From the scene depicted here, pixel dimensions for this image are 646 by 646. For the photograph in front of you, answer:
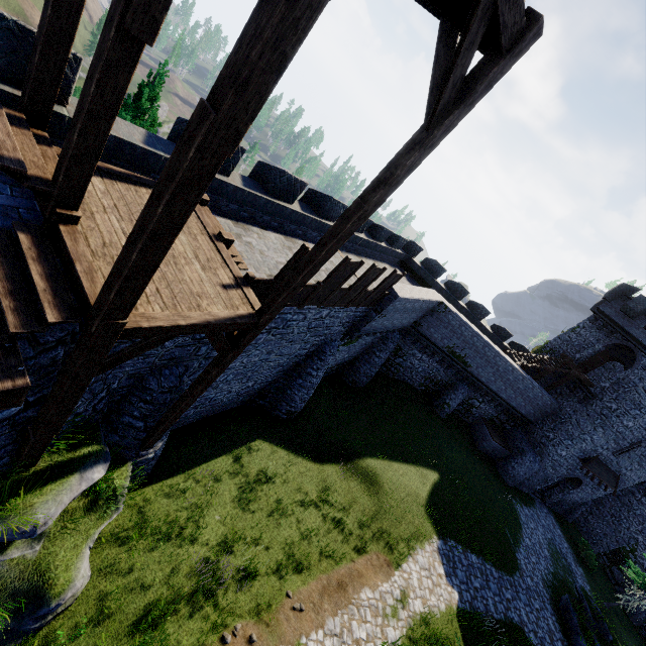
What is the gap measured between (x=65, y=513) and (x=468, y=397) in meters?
27.0

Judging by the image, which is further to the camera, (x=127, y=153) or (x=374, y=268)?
(x=374, y=268)

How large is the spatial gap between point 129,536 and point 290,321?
24.7 ft

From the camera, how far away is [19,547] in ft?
21.3

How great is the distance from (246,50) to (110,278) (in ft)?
9.01

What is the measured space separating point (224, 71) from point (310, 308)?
27.4 ft

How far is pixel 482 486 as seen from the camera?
23250 mm

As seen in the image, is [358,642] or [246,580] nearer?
[246,580]

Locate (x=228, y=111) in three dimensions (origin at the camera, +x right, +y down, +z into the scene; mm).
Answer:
(-800, -1791, 2736)

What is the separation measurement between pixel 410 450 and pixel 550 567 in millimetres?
13633

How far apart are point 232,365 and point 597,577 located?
3623 cm

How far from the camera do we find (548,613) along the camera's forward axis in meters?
18.2

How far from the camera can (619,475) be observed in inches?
1091

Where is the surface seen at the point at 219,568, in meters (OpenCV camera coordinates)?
(-3.15, 7.48, 9.83)

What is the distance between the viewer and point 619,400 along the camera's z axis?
2473 centimetres

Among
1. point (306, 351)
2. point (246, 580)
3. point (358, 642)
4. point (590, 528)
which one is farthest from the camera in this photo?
point (590, 528)

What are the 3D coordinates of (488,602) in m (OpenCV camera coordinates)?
(7.96, 13.45, 15.57)

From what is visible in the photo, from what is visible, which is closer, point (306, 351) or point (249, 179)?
point (249, 179)

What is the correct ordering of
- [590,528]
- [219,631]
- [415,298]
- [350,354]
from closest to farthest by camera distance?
[219,631] < [415,298] < [350,354] < [590,528]

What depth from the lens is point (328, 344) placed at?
15477 millimetres

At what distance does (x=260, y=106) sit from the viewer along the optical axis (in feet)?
9.37

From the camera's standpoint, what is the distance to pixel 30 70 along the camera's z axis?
4.74 metres

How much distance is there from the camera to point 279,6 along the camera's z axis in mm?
2338
